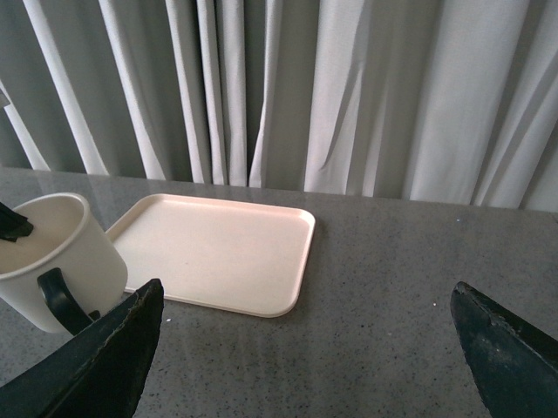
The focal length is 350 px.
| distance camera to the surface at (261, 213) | 57.9 centimetres |
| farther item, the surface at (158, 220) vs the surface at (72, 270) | the surface at (158, 220) |
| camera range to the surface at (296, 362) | 34.5 centimetres |
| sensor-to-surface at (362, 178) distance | 61.0 centimetres |
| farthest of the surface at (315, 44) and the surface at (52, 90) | the surface at (52, 90) |
